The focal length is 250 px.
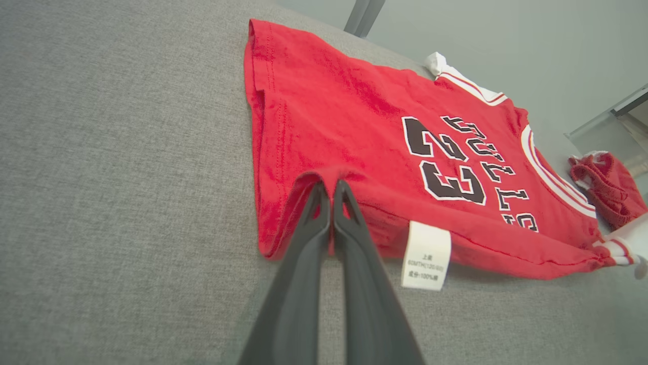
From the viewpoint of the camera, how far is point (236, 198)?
152 mm

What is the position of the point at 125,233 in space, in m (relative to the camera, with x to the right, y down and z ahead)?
(-0.101, 0.029, 0.124)

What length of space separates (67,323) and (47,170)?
7.8 cm

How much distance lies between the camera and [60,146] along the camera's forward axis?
0.427ft

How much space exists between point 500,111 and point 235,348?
42.5 centimetres

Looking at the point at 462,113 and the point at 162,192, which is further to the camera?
the point at 462,113

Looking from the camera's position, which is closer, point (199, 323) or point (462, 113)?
point (199, 323)

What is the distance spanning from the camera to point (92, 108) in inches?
5.78

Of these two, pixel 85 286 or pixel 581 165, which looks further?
pixel 581 165

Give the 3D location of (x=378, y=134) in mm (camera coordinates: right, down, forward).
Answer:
(49, -38, 222)

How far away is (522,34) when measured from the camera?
0.647 meters

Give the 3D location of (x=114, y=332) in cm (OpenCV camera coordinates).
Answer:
(-9.4, 7.0, 10.7)

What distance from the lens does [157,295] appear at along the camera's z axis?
0.387 ft

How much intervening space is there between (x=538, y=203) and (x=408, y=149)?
170 mm

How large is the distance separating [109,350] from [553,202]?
40.3 cm

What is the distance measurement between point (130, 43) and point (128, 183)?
0.122 meters

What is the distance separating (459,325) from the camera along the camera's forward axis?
17.1cm

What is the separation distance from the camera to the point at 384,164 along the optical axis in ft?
0.679

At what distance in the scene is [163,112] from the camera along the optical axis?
162 millimetres

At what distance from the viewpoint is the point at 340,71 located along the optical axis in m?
0.245

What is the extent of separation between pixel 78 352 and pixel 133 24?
0.226 metres

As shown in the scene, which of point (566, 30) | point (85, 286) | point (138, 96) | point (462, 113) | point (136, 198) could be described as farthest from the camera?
point (566, 30)

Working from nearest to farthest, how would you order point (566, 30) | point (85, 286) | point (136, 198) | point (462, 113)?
point (85, 286) < point (136, 198) < point (462, 113) < point (566, 30)
